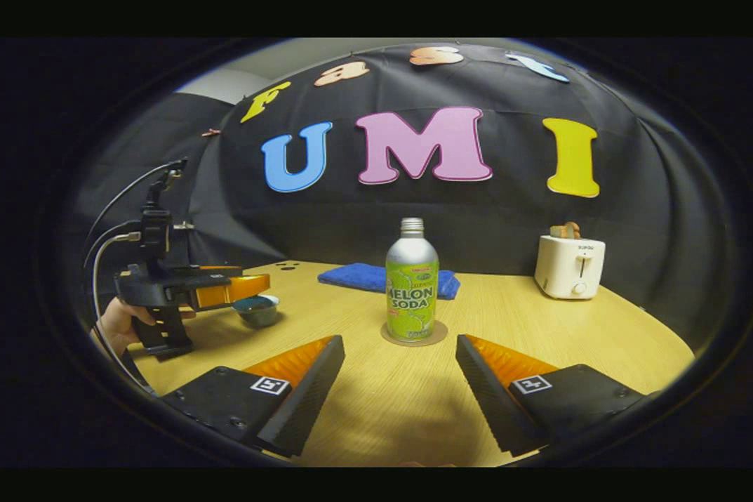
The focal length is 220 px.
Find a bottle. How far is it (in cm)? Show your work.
Location: (412, 258)
Endpoints: (387, 279), (437, 279)
Size in pixels = 437 - 387 = 50 px
Physical size ~ 6.9 cm
Depth = focal length * physical size / size in pixels = 220 * 6.9 / 50 = 30.4 cm
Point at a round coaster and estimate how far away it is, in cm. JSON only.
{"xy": [441, 331], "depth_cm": 33.5}
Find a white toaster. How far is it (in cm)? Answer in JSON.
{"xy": [571, 257], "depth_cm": 36.4}
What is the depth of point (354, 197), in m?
0.664
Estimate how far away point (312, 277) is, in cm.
64.7
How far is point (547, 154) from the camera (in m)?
0.456
